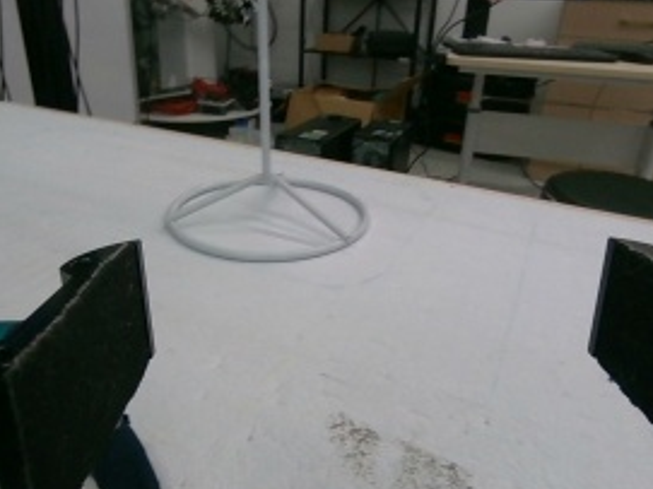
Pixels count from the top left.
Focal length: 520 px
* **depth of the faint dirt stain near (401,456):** 0.179 metres
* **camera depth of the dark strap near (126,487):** 0.155 metres
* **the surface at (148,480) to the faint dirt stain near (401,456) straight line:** 0.083 metres
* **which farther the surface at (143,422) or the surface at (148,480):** the surface at (143,422)
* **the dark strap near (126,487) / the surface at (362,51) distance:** 3.103 metres
